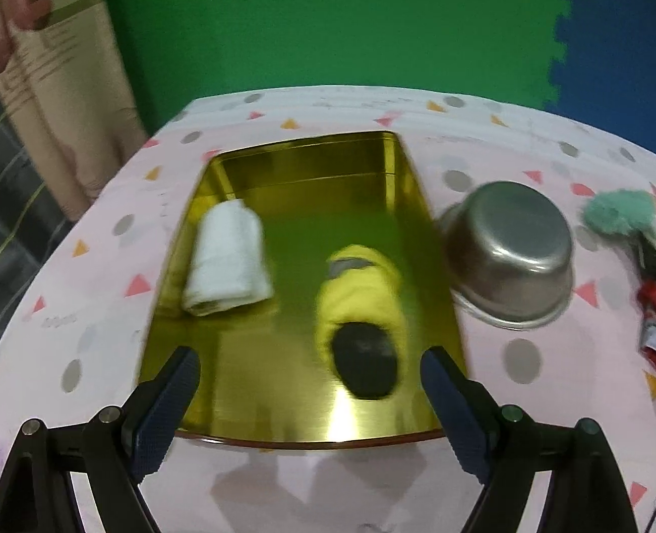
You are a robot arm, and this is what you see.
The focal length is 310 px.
Q1. Depth reading at the point at (331, 386)? Give it in mm. No need to be exact. Format: JSON
A1. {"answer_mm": 180}

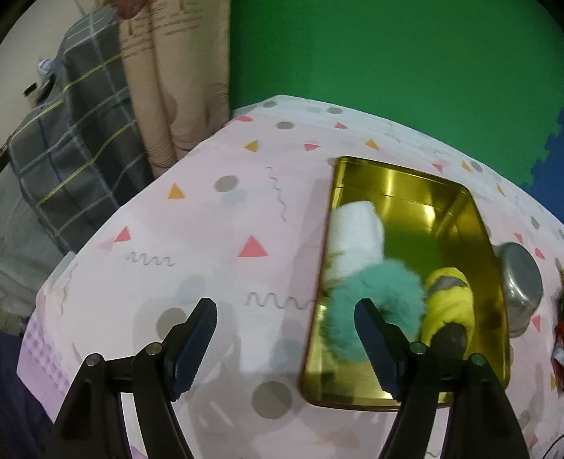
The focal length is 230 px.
Q2. Depth reading at the point at (197, 60)? Give it in mm. No need to be exact. Format: JSON
A2. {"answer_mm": 326}

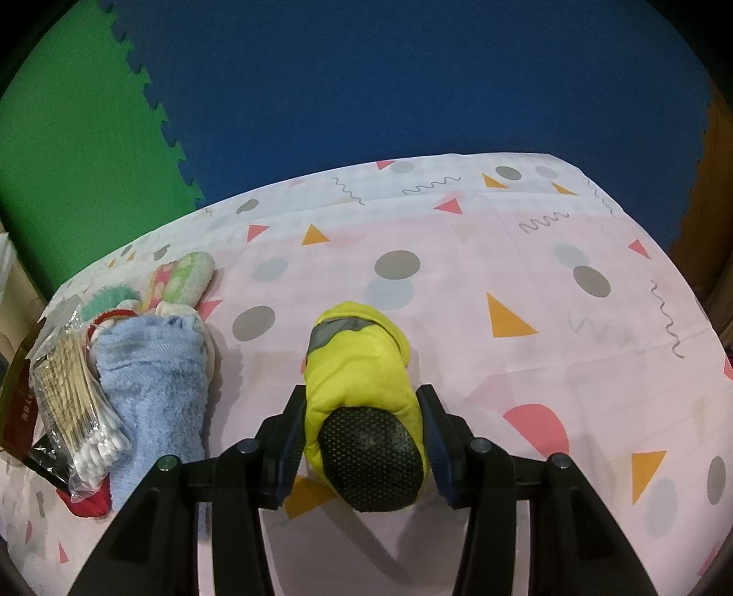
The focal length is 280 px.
Q3. Depth reading at the point at (216, 107)? Give it in mm. No need to be exact. Format: JSON
A3. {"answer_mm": 259}

